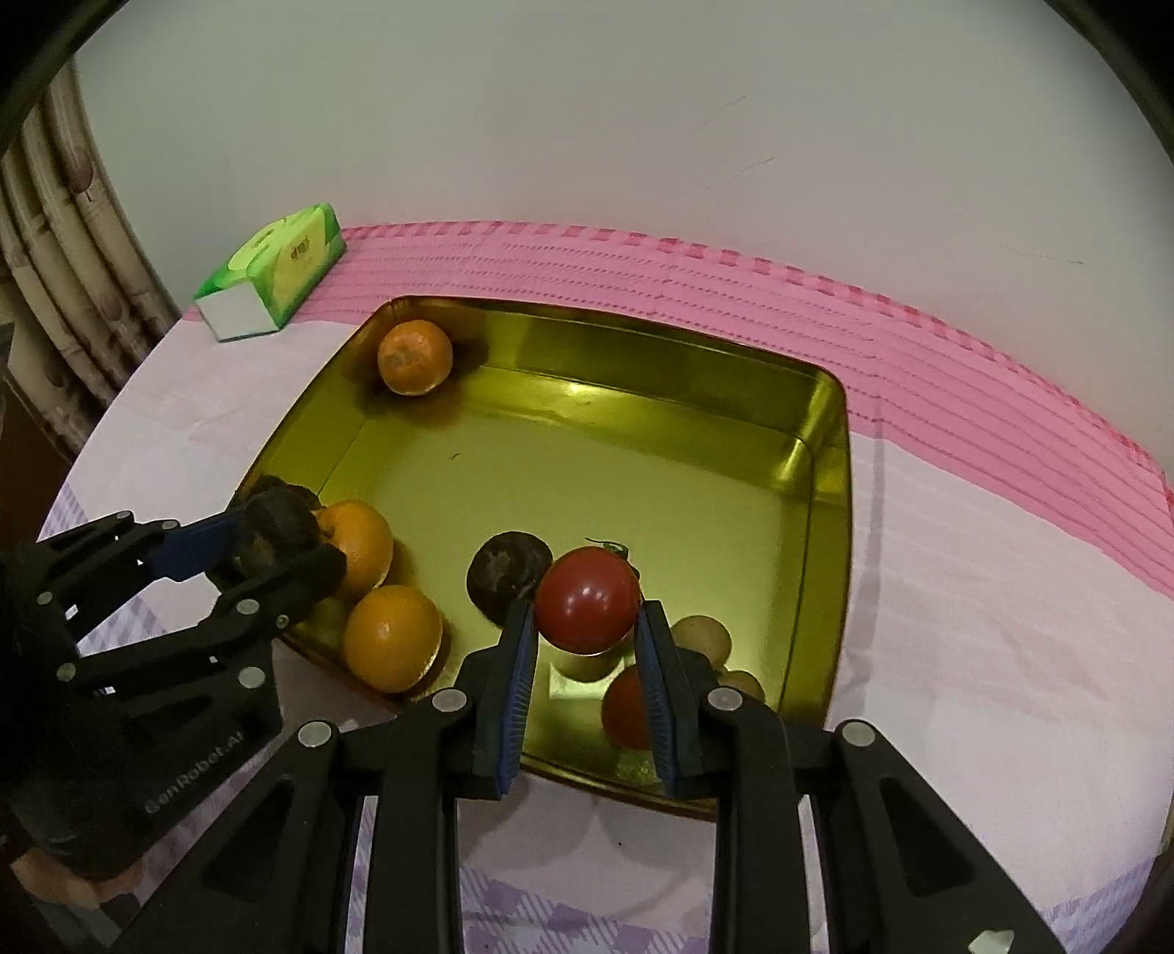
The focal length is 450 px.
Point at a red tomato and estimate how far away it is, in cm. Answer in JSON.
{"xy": [587, 598], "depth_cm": 11.0}
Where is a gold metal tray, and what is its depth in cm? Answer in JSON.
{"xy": [828, 469], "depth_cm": 16.8}
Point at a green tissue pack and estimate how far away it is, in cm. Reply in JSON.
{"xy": [274, 271], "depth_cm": 27.8}
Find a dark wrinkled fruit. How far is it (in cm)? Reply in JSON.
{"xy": [274, 524], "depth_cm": 12.8}
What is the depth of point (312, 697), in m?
0.159
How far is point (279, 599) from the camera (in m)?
0.113
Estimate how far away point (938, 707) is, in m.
0.137
